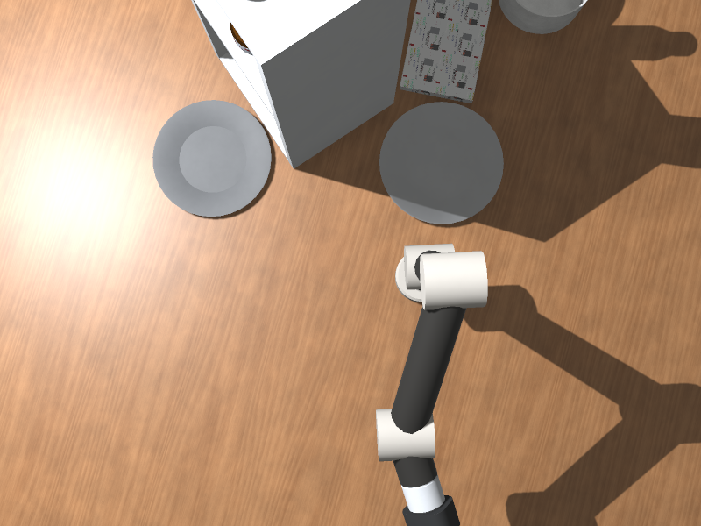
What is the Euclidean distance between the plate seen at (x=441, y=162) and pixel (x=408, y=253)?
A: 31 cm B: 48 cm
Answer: A: 31 cm
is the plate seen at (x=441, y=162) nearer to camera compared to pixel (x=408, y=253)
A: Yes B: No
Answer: B: No
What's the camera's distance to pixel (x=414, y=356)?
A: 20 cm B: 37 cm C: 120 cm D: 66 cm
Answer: C: 120 cm
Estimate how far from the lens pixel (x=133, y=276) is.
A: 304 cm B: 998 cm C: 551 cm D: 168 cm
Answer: D: 168 cm
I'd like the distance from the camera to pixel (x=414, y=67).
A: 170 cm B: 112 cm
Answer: A: 170 cm
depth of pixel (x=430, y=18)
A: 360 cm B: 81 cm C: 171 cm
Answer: C: 171 cm
